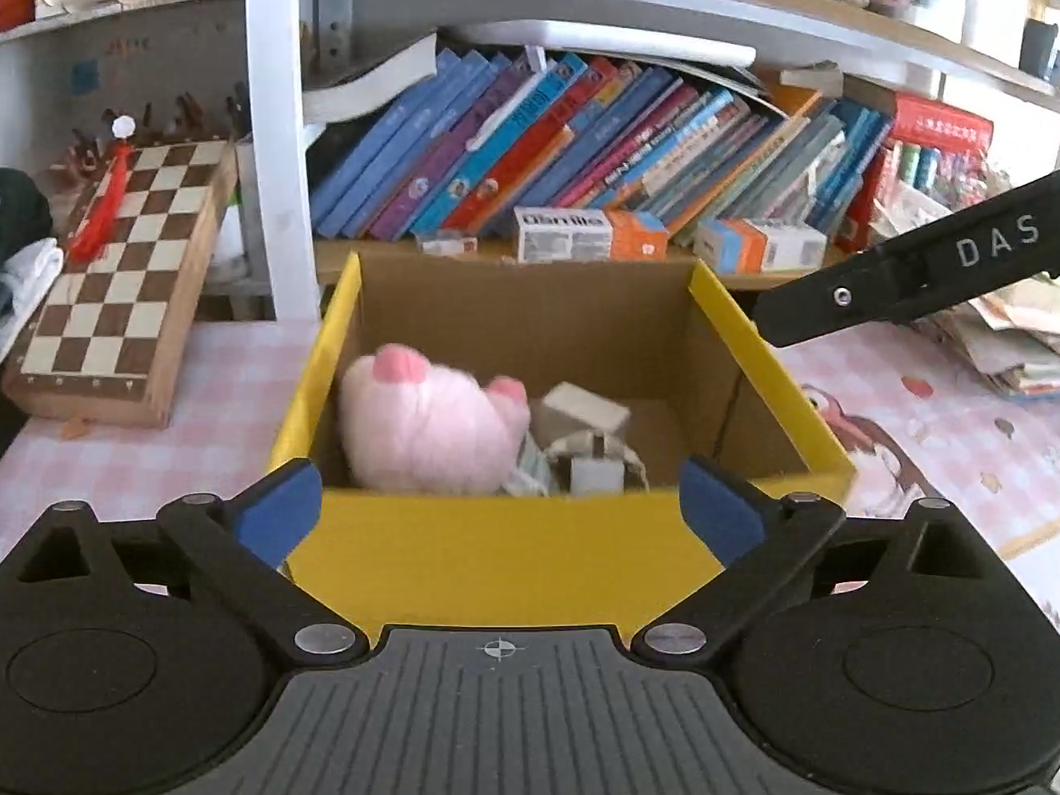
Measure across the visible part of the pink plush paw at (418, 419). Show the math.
Physical size ≈ 9.0 cm
Endpoints: (338, 416), (529, 424)
Size in the image = √((529 − 338)² + (424 − 416)²) = 191 px
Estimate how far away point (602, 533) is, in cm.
21.5
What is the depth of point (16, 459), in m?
0.329
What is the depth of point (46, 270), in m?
0.390
